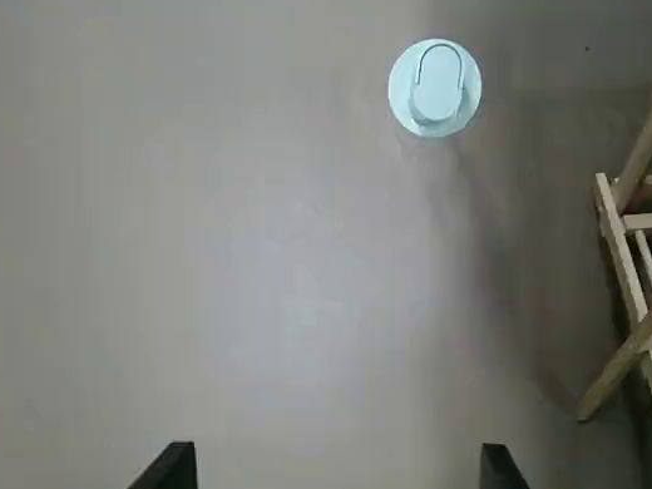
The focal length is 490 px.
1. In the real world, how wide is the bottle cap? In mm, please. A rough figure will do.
61
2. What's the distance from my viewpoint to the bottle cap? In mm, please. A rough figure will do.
293
